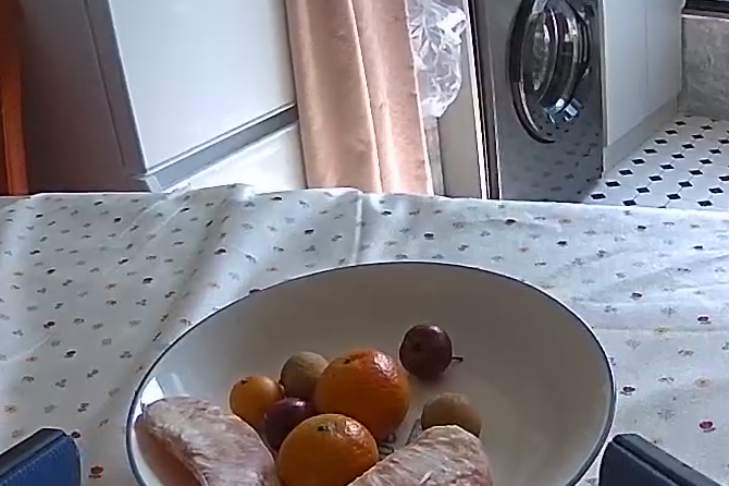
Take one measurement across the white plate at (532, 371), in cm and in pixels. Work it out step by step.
Actual size: about 19.9 cm
Edge pixels: (134, 473), (609, 367)
Size in the image = sqrt((609 - 134)^2 + (473 - 367)^2) = 487 px
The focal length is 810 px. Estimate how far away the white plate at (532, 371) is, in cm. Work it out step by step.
Depth = focal length * actual size / size in the image = 810 * 19.9 / 487 = 33.1 cm
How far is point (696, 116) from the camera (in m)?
2.654
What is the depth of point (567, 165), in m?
2.085
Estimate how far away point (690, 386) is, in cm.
35.5
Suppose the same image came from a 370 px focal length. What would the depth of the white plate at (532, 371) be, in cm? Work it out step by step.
Depth = focal length * actual size / size in the image = 370 * 19.9 / 487 = 15.1 cm
